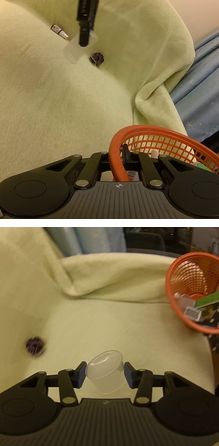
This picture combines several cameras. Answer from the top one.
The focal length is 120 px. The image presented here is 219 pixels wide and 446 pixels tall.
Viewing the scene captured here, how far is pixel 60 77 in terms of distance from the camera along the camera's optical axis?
351mm

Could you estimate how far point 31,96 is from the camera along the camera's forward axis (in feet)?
0.787

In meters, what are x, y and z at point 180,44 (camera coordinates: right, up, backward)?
(0.287, 0.276, -0.414)

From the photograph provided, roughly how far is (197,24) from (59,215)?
80.3 centimetres

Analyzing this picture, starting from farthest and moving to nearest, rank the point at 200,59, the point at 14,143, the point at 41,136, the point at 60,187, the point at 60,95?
1. the point at 200,59
2. the point at 60,95
3. the point at 41,136
4. the point at 14,143
5. the point at 60,187

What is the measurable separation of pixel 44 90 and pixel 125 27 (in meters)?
0.413

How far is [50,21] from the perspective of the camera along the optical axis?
1.346ft

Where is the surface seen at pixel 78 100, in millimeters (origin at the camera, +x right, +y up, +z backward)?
(-89, 28, -362)

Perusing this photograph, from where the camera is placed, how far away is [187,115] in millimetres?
486

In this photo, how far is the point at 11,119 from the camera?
0.179 m

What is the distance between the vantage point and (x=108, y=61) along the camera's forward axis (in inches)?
22.23

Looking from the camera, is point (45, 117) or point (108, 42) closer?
point (45, 117)

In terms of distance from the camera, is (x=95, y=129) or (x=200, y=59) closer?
(x=95, y=129)

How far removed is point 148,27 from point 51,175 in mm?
550

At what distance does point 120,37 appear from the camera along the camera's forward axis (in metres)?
0.486

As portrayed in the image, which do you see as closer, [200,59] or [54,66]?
[54,66]

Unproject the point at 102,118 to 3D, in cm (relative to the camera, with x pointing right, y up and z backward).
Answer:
(-2.1, -2.8, -39.7)

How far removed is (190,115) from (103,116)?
385mm

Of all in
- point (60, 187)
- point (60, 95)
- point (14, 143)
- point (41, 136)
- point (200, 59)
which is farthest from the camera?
point (200, 59)

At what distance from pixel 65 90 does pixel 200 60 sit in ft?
1.898

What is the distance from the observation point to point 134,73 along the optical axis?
572mm

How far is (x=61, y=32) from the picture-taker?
41.8 cm

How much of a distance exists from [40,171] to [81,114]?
280 mm
